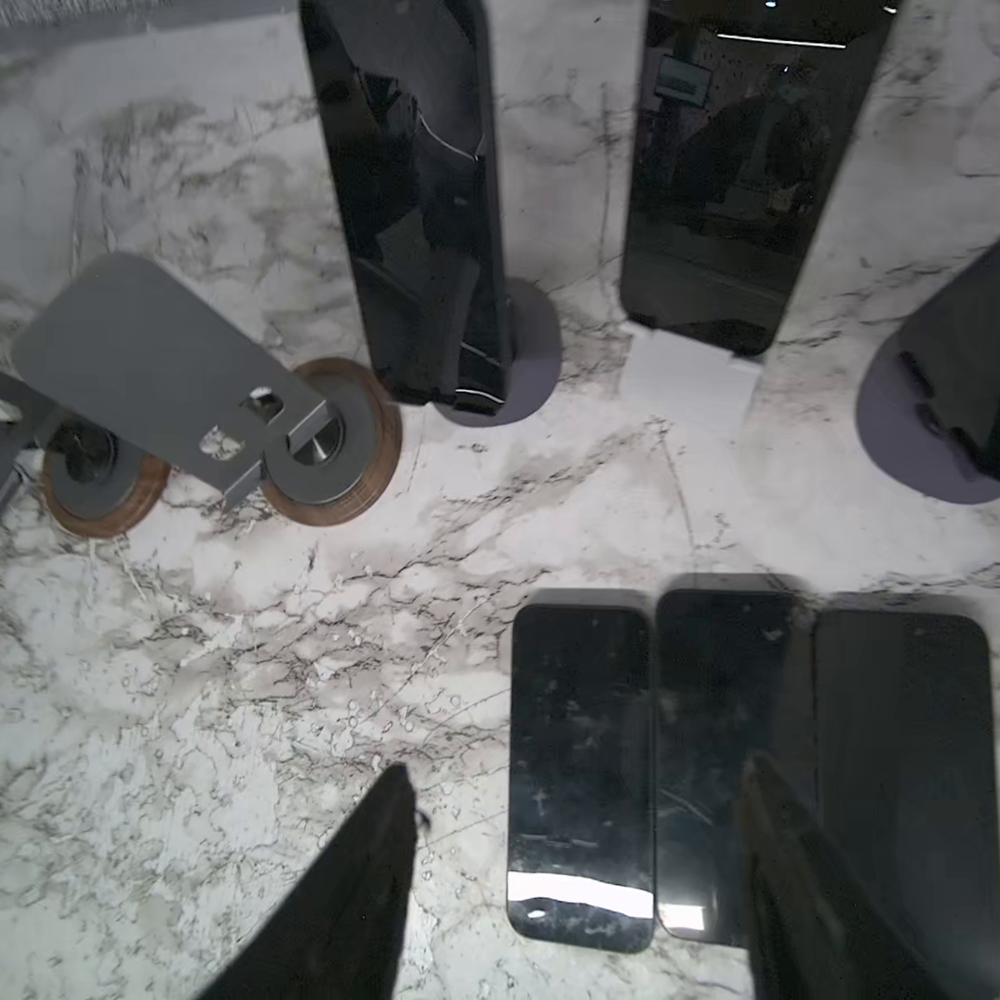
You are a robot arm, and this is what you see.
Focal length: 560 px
Is the phone located at (x=582, y=651)'s width bigger than 17cm? Answer: No
Let me know the depth of the phone located at (x=582, y=651). Tell me briefly. Answer: About 27.8cm.
